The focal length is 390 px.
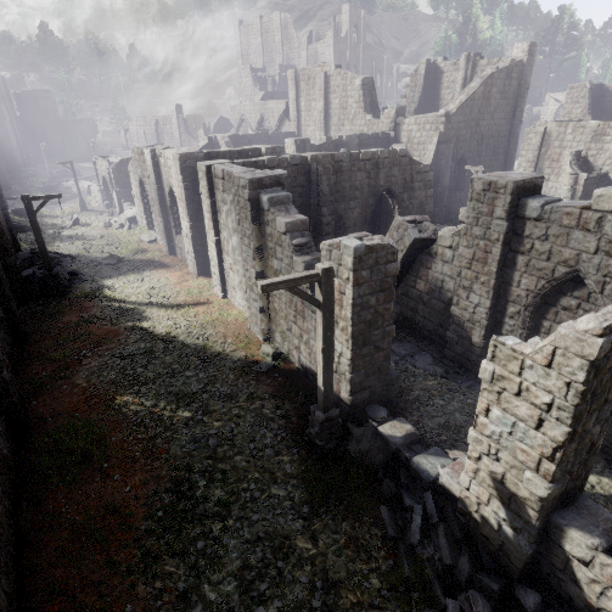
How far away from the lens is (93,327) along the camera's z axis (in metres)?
15.7

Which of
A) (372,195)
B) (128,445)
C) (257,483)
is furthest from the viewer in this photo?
(372,195)

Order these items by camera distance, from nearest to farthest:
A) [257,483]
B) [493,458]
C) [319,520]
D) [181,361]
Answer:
1. [493,458]
2. [319,520]
3. [257,483]
4. [181,361]

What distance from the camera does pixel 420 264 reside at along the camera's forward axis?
45.8 feet

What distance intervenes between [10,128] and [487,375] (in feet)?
234

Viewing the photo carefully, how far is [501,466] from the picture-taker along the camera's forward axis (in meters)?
6.15

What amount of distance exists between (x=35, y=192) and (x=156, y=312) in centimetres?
3845

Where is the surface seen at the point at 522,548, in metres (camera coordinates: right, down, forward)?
(3.35, 3.74, 6.14)

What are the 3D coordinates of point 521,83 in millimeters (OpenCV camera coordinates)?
(17660, -18315, 32155)

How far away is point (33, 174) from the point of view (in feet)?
180

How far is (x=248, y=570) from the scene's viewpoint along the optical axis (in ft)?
23.2

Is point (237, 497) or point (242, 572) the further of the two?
point (237, 497)

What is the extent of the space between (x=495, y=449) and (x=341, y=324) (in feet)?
13.8

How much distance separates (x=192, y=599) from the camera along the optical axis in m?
6.61

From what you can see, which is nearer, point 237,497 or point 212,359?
point 237,497

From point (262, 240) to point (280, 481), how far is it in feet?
24.3

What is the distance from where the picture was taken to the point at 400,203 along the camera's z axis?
865 inches

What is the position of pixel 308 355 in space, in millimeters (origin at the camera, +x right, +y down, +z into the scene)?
(64, 1544, 12140)

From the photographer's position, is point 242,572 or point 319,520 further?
point 319,520

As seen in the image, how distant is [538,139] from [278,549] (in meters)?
29.3

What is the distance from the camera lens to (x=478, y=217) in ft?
36.4

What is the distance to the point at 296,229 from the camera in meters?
11.4

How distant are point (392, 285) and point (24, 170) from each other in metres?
65.6
